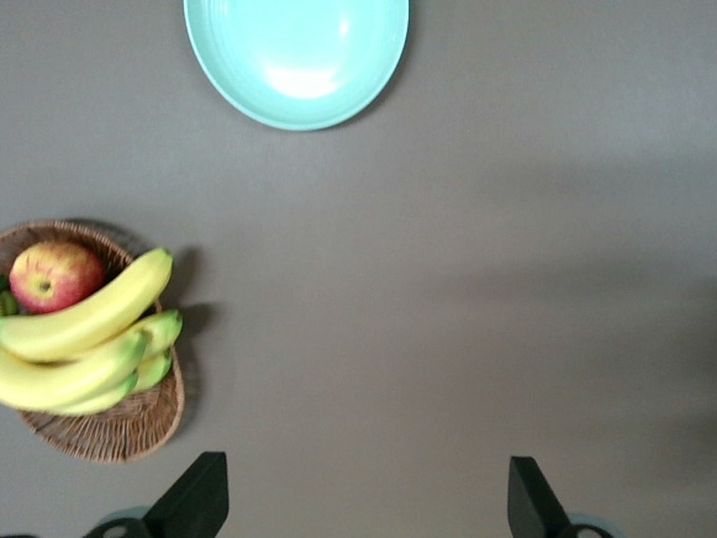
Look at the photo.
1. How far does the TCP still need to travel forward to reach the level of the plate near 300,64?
0.306m
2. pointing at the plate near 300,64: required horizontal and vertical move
left by 0.083m / up by 0.259m
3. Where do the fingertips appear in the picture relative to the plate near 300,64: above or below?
below
